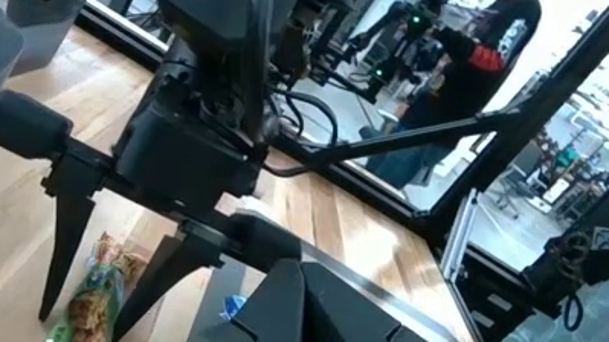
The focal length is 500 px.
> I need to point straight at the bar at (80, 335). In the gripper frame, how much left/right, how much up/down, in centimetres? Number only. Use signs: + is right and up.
(-10.8, -10.3)
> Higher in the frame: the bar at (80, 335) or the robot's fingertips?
the robot's fingertips
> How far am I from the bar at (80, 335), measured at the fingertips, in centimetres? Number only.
19.6
